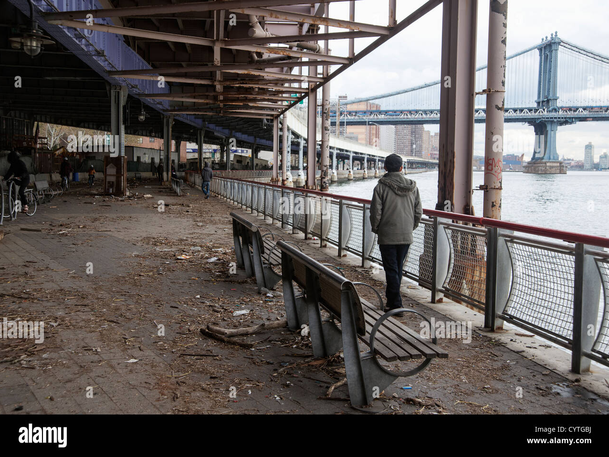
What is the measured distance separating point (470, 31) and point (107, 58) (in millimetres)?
12806

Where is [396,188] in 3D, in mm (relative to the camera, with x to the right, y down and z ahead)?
(954, -416, 5679)

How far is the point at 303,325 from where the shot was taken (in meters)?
5.21

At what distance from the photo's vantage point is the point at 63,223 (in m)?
13.3

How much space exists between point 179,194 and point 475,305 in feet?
78.9

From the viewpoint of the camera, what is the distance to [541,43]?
75.8 metres

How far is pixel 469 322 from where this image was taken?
5729mm

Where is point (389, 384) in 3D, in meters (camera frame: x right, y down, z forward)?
(0.56, 1.03, 3.61)

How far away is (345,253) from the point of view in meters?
10.1

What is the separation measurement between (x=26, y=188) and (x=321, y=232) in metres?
8.56

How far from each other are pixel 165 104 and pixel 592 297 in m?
32.9

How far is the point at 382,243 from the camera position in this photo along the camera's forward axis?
5.79 m

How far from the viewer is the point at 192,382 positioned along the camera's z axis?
3.83 meters

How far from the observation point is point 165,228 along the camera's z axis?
531 inches

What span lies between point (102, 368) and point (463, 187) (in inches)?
257

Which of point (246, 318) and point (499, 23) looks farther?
point (499, 23)

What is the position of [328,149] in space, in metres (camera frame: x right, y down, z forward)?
(0.97, -3.22, 22.39)

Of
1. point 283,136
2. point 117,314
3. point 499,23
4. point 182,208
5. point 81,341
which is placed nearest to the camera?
point 81,341

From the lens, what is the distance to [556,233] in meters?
4.55

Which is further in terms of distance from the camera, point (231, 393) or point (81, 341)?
point (81, 341)

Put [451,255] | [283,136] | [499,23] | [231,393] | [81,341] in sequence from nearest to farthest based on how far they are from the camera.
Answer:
[231,393]
[81,341]
[451,255]
[499,23]
[283,136]

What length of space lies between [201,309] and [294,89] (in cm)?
2052

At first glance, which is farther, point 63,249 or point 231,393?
point 63,249
